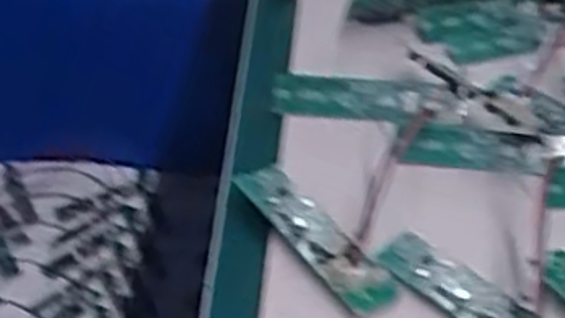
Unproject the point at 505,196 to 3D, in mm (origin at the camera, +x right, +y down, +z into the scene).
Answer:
(91, 15, 381)

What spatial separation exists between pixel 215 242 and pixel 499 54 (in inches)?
7.18

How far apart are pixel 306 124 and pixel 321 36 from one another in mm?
98

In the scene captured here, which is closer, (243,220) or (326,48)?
(243,220)

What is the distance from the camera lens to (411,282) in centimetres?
34.7

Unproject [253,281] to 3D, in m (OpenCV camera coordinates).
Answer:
(-0.011, 0.045, 0.353)

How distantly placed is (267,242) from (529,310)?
0.10 metres

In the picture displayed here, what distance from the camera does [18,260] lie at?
2.826ft

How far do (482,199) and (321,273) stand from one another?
3.19 inches

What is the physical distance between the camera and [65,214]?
2.949ft

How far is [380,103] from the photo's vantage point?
41.8 cm

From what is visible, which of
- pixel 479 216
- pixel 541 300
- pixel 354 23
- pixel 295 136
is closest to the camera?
pixel 541 300

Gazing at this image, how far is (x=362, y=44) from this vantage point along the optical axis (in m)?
0.49

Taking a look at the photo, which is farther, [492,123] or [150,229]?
[150,229]

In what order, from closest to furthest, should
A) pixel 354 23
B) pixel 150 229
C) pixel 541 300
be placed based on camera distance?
pixel 541 300 → pixel 354 23 → pixel 150 229

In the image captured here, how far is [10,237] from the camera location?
882 millimetres

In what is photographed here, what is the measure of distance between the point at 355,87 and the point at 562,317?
142mm

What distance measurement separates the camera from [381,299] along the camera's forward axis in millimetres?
340

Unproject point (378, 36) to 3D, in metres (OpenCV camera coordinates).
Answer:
(0.048, -0.061, 0.479)

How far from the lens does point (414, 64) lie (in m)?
0.43

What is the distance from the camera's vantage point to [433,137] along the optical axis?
0.40m

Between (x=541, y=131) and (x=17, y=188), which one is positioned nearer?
(x=541, y=131)

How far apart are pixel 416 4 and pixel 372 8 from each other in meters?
0.02
